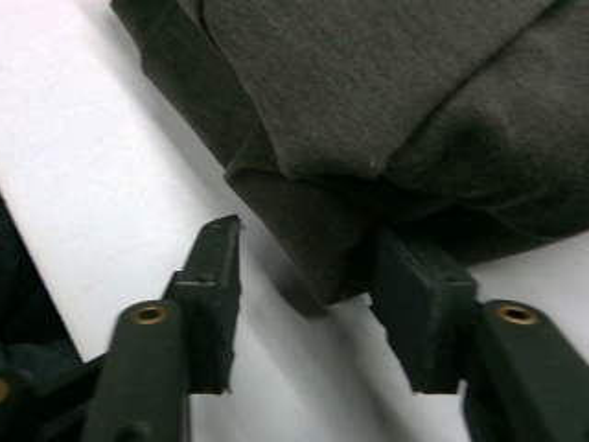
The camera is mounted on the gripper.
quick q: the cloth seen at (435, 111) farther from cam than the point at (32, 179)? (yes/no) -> No.
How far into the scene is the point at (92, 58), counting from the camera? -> 16.6 centimetres.
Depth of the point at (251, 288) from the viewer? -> 12.8 centimetres.
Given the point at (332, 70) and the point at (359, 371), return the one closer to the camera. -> The point at (332, 70).
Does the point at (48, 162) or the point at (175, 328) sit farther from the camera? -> The point at (48, 162).
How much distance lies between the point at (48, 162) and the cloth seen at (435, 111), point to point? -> 13.2 centimetres.
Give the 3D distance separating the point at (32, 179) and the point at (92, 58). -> 6.4 centimetres.
